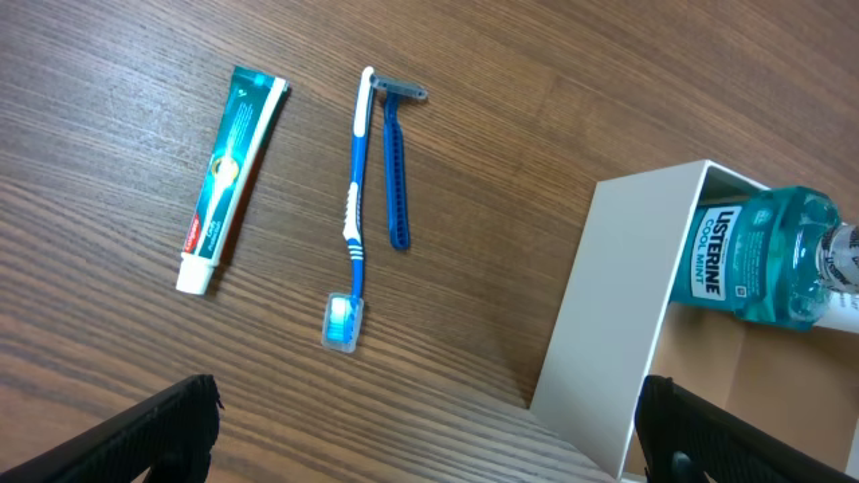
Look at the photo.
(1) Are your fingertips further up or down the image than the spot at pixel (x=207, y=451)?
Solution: Up.
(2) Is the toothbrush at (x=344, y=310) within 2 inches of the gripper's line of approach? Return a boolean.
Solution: False
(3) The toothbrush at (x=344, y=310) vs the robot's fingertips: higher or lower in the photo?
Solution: Higher.
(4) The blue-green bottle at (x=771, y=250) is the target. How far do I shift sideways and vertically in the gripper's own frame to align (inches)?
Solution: Right 7.0 inches / down 1.2 inches.
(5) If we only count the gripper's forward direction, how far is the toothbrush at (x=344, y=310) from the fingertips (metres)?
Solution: 0.163 metres.
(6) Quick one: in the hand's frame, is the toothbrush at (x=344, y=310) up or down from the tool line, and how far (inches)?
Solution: Down 3.6 inches.
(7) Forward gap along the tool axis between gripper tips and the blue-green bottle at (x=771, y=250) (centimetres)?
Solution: 12.9 centimetres.
